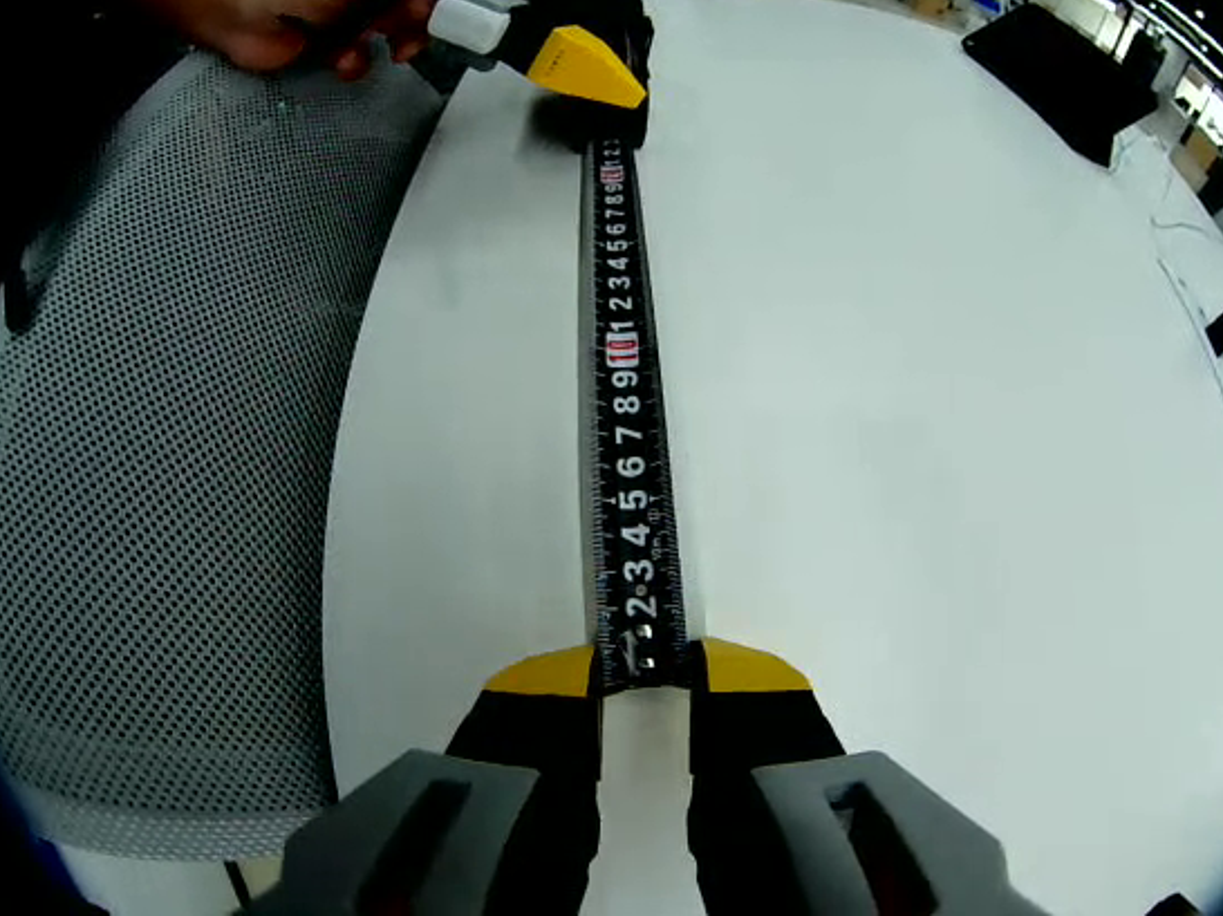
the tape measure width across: 2.3 centimeters
